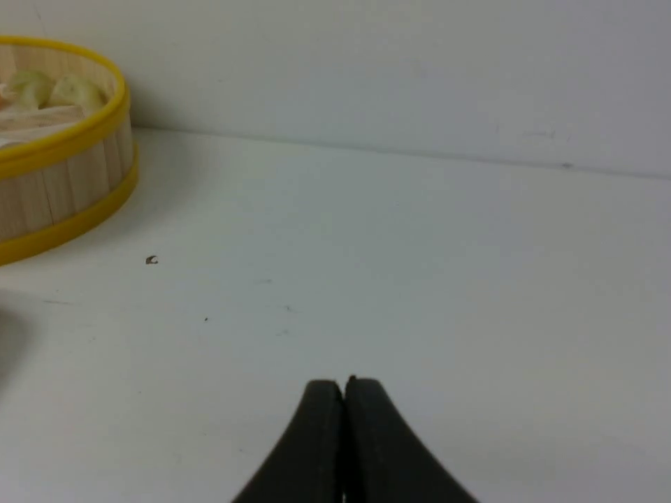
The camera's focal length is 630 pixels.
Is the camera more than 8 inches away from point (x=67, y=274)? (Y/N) Y
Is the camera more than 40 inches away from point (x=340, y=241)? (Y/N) N
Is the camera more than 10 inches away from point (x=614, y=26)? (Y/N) Y
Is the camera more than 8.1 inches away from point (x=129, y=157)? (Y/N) Y
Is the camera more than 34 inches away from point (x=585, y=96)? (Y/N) N
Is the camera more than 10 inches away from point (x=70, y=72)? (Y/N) Y
